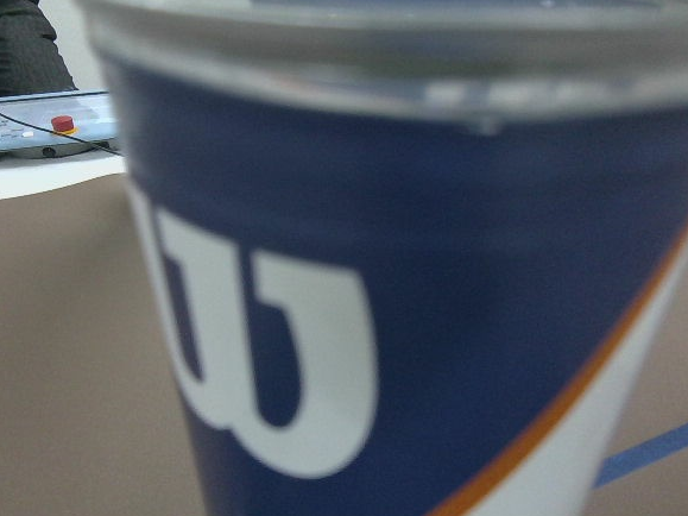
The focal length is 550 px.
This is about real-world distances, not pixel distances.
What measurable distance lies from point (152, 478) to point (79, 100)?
840 mm

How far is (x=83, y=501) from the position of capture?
0.775ft

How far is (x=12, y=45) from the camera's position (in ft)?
3.767

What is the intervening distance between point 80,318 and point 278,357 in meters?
0.227

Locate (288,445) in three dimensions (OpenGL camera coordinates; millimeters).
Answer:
(-16, -53, -156)

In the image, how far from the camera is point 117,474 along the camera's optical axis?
0.811 ft

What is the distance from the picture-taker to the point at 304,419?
15.5 cm

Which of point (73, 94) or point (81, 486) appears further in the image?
point (73, 94)

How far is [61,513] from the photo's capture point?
0.231 m

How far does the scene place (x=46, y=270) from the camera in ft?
1.242

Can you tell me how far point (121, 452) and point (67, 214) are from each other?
0.833 ft

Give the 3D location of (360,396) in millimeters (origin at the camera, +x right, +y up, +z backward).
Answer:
(5, -38, -152)

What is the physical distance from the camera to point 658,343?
0.318m

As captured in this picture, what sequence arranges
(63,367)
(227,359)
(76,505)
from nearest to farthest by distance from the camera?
(227,359)
(76,505)
(63,367)

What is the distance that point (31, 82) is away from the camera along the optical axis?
1.134 meters

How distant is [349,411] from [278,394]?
0.022 meters

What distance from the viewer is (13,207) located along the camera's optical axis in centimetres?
45.3

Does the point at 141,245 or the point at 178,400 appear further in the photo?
the point at 141,245

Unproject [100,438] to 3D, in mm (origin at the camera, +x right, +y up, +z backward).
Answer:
(-117, -87, -264)

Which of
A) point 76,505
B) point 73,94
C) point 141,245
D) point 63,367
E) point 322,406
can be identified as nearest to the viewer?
point 322,406

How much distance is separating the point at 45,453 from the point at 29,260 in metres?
0.180

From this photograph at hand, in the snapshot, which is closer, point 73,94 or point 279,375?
point 279,375

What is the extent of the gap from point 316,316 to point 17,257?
325mm
